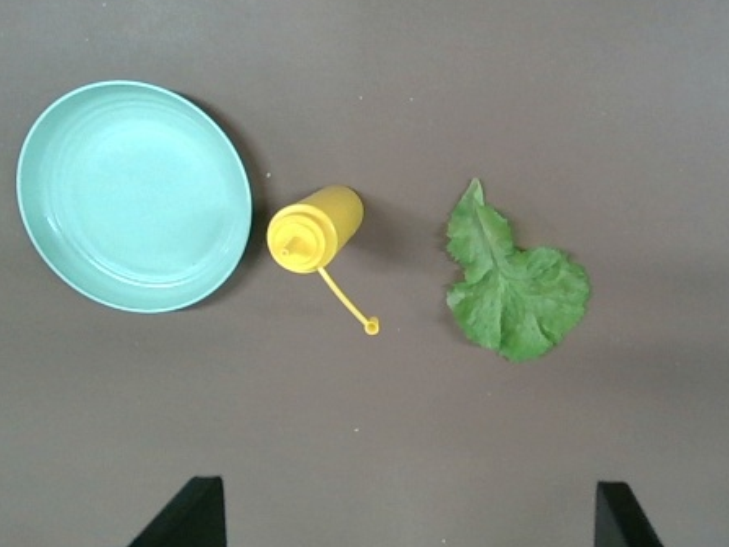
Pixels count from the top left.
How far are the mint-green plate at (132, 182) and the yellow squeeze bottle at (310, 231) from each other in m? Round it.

0.24

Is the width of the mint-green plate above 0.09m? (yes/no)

Yes

